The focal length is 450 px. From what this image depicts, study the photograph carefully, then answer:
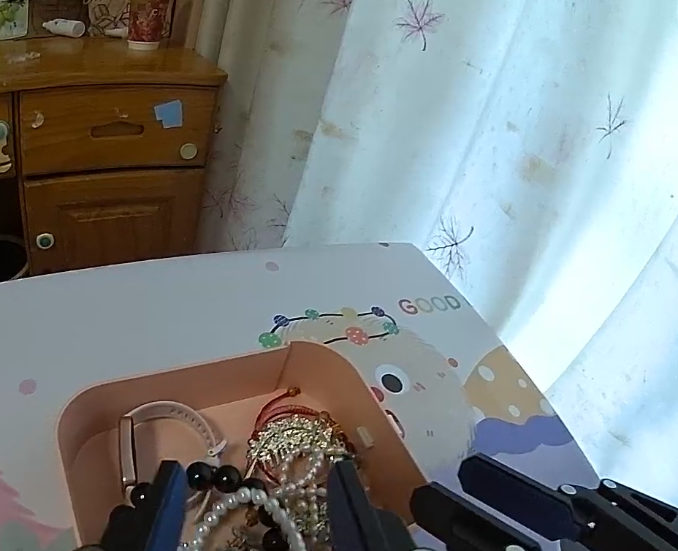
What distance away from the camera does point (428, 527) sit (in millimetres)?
145

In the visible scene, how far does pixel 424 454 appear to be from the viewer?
0.30 m

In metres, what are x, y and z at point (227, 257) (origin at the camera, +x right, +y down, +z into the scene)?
(-0.100, -0.017, 0.399)

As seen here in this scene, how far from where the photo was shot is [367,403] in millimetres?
260

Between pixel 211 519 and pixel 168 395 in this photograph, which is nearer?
pixel 211 519

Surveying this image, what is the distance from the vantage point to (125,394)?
216 millimetres

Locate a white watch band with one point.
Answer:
[166, 419]

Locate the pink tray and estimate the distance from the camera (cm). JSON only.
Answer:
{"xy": [180, 382], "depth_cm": 23.5}

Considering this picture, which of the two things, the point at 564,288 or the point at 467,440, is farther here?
the point at 564,288

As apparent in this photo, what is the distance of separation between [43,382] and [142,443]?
0.271 ft

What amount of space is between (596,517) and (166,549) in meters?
0.16

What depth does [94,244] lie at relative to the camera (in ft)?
2.48

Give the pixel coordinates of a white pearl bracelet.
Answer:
[235,550]

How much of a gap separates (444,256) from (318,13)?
0.34 meters

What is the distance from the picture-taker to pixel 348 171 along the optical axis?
0.52m

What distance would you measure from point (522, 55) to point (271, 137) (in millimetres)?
374

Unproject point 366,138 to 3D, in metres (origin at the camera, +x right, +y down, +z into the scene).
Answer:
(0.035, -0.156, 0.497)

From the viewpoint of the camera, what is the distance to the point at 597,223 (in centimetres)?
35.1

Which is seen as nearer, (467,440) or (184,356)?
(184,356)

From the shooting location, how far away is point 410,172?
52.7cm
